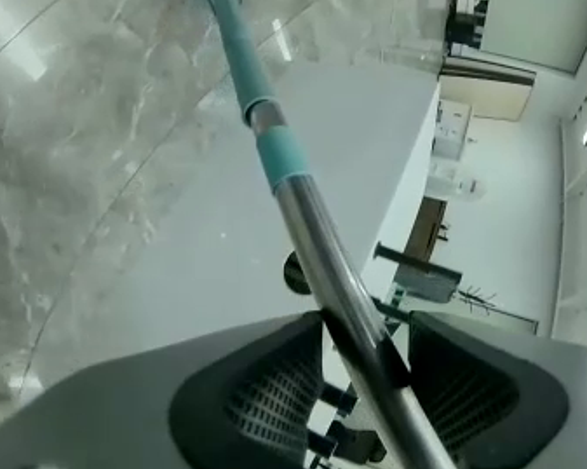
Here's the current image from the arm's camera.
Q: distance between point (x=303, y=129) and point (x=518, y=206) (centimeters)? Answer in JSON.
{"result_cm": 424.3}

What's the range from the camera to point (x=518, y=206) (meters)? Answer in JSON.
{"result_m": 3.160}

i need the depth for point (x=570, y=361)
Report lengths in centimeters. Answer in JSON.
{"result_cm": 4.1}

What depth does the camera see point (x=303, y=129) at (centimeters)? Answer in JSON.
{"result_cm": 72.5}

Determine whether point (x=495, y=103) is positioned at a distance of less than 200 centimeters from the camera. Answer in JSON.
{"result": false}

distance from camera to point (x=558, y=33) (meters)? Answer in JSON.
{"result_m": 2.114}

